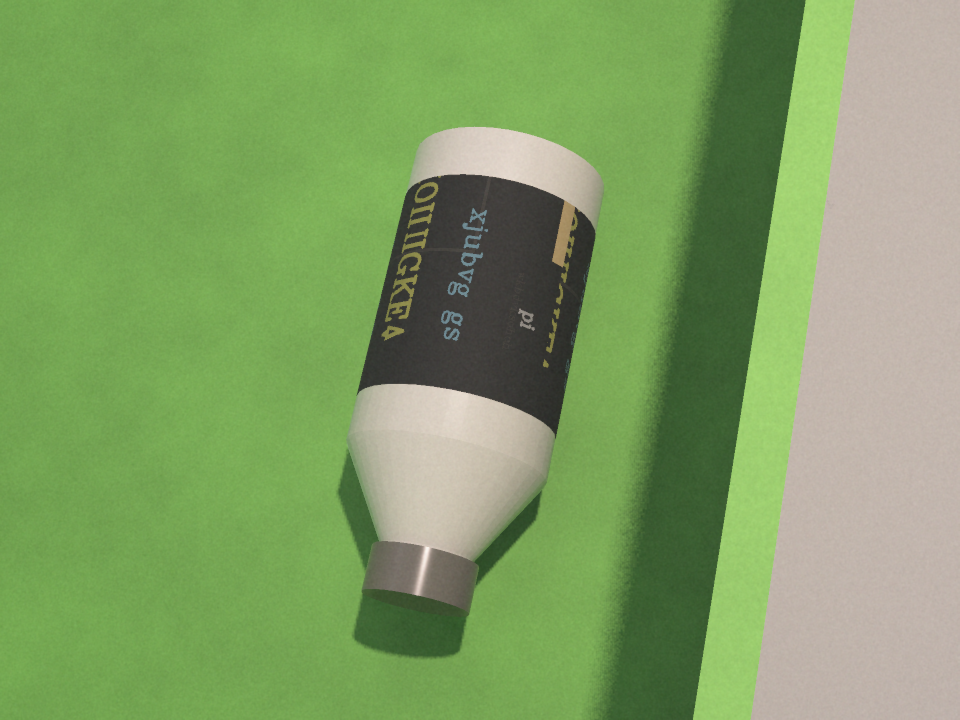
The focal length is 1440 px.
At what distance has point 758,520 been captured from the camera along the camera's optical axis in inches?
7.71

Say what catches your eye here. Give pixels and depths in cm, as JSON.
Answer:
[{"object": "bottle", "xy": [469, 356], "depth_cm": 38.2}]

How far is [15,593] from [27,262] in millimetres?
110

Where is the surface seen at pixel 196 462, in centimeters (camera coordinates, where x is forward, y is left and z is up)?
(44.4, 8.7, -3.2)

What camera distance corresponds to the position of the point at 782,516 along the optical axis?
1.366 feet

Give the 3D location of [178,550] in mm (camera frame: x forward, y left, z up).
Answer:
(435, 91, -57)

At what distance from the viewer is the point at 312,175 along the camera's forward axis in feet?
1.549

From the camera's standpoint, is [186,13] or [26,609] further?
[186,13]

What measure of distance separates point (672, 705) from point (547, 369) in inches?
3.93

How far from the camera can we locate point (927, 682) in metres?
0.395

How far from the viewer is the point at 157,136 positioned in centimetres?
48.6

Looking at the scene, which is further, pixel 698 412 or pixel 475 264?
pixel 698 412

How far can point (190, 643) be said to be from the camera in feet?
1.394

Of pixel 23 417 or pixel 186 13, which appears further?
pixel 186 13

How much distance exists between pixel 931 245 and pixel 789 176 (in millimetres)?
243

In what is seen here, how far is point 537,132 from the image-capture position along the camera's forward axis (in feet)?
1.529

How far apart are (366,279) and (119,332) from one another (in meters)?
0.082

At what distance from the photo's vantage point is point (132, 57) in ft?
1.633
